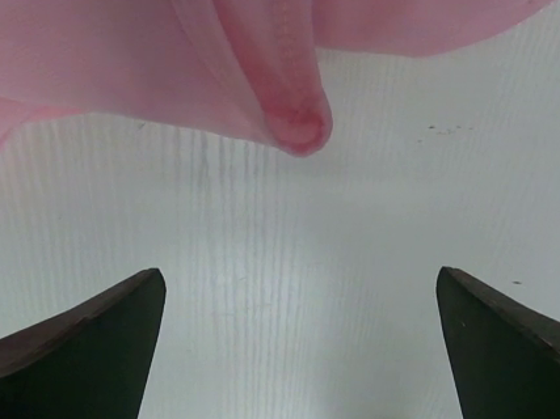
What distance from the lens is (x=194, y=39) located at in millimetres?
182

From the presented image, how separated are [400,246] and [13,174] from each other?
0.187 metres

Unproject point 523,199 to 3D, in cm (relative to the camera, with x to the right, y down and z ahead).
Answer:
(12.2, -0.5, 24.9)

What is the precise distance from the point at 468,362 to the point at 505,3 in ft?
0.494

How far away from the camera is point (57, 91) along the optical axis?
0.182 meters

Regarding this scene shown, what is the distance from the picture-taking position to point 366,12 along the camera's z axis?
201 millimetres

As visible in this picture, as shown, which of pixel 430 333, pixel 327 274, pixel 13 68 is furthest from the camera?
pixel 430 333

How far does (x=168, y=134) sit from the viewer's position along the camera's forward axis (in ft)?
0.743

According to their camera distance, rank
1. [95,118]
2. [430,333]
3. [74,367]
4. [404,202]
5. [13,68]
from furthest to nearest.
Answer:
[430,333], [404,202], [95,118], [13,68], [74,367]

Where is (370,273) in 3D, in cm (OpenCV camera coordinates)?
(4.8, 3.4, 26.9)

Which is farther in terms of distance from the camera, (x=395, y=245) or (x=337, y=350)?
(x=337, y=350)

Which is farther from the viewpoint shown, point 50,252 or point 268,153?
point 50,252

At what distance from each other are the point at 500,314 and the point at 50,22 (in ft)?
0.555

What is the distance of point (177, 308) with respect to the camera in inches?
10.94

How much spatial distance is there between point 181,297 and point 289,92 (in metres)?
0.140

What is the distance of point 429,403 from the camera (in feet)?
1.074

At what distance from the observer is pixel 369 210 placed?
9.82 inches

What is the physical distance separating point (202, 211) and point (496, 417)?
0.560 ft

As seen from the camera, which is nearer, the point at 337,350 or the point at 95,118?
the point at 95,118

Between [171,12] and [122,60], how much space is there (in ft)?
0.080

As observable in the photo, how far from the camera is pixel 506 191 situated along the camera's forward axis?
247 millimetres

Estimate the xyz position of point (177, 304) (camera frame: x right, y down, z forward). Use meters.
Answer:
(-0.055, 0.051, 0.276)

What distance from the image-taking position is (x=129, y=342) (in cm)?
12.2
